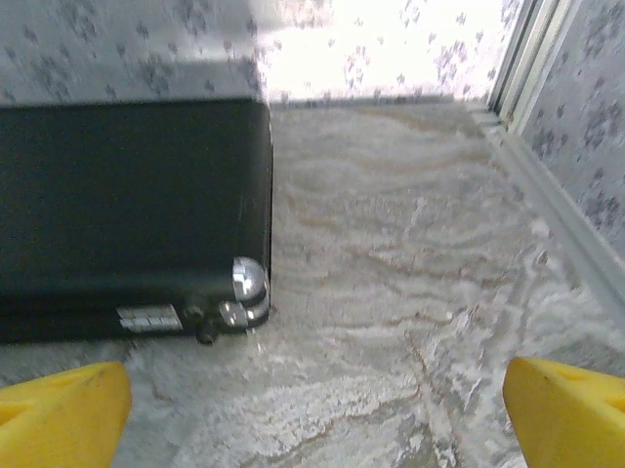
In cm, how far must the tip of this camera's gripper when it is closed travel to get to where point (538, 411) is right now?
4.9

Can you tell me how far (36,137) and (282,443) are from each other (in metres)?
0.285

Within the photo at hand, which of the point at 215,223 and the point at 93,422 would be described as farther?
the point at 215,223

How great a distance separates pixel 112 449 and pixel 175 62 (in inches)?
17.09

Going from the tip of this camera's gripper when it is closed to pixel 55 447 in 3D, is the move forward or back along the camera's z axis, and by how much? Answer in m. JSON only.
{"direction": "back", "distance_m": 0.024}

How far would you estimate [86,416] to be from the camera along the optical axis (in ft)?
0.255

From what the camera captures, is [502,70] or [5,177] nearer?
[5,177]

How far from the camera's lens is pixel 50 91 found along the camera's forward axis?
1.435 feet

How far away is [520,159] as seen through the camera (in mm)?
405

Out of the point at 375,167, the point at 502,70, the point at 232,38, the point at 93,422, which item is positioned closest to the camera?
the point at 93,422

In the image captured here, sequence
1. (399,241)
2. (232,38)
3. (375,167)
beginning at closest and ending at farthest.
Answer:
1. (399,241)
2. (375,167)
3. (232,38)

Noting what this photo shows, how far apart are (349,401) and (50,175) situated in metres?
0.247

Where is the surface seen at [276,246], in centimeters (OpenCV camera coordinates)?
(-2.9, 0.9, 30.1)

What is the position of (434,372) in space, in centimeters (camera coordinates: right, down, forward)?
(7.3, 8.4, 23.1)

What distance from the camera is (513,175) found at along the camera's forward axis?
36.4cm

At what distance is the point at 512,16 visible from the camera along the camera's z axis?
0.425m

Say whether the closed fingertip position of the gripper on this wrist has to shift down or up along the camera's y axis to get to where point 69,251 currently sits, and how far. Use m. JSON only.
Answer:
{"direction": "up", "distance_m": 0.026}

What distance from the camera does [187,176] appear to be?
258 mm

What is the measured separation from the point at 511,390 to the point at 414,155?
318 millimetres

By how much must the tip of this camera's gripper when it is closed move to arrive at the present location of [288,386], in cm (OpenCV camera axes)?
(-1.6, 5.5, 13.2)

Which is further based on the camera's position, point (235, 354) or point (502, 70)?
point (502, 70)

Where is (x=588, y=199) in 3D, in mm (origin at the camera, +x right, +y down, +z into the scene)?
(280, -36, 384)

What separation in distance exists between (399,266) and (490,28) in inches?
12.95

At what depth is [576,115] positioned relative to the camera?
15.59 inches

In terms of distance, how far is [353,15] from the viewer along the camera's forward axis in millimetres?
411

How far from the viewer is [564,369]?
0.083m

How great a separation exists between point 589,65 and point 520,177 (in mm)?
137
